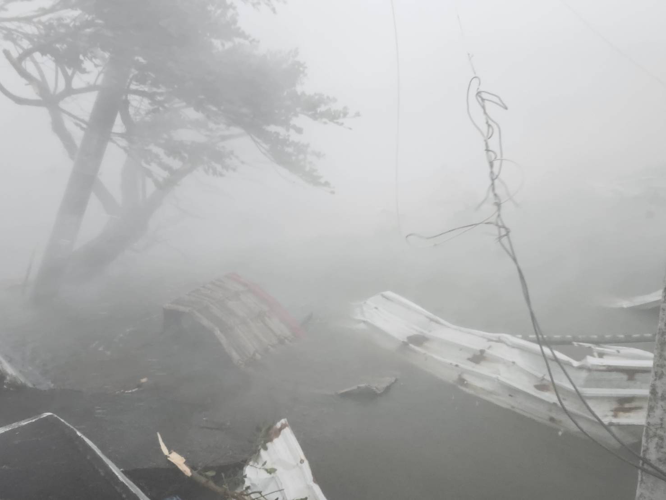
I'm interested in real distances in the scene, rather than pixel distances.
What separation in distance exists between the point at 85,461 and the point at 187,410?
10.9 ft

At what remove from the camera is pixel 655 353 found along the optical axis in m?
2.93

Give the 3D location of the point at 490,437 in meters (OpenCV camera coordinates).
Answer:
(2.03, 2.42, 5.27)

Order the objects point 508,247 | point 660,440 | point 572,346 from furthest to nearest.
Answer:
point 508,247 → point 572,346 → point 660,440

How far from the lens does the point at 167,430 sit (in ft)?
16.7

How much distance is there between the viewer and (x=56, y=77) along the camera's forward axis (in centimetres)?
980

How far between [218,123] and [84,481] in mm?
8571

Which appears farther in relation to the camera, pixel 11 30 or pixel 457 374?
pixel 11 30

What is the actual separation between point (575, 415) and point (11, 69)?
1385 inches

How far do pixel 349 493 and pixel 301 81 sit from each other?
9340 millimetres

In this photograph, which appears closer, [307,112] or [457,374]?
[457,374]

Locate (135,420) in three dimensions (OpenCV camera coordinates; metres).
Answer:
(-2.47, 2.13, 5.11)

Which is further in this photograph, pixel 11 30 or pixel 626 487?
pixel 11 30

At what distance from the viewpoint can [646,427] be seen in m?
3.03

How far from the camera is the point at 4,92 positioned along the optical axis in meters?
8.79

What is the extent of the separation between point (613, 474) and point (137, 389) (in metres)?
6.37

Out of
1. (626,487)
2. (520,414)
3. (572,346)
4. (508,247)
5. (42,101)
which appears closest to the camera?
(626,487)

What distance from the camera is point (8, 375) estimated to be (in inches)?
209

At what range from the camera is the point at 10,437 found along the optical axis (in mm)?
2764

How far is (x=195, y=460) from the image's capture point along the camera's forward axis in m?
4.58

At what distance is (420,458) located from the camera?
4.96 m

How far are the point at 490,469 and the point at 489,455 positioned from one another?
25 cm

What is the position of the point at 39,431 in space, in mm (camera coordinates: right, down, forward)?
(-2024, 1250, 2814)
